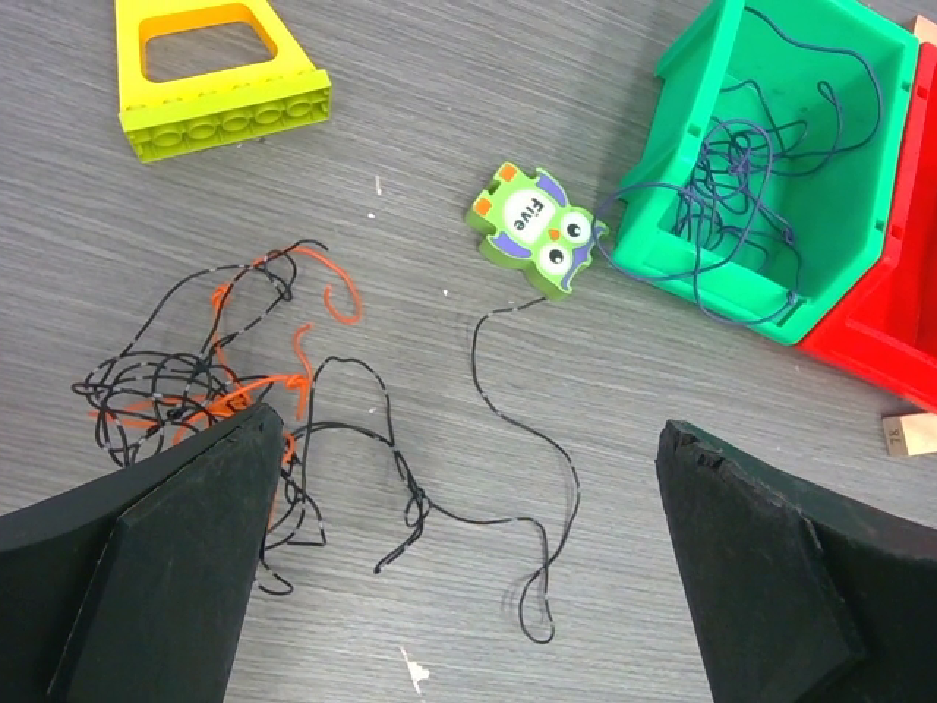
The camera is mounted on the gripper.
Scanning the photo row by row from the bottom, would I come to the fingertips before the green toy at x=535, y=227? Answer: Yes.
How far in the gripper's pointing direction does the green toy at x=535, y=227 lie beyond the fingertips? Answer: 185 mm from the fingertips.
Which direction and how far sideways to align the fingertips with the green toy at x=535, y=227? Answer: That's 32 mm to the right.
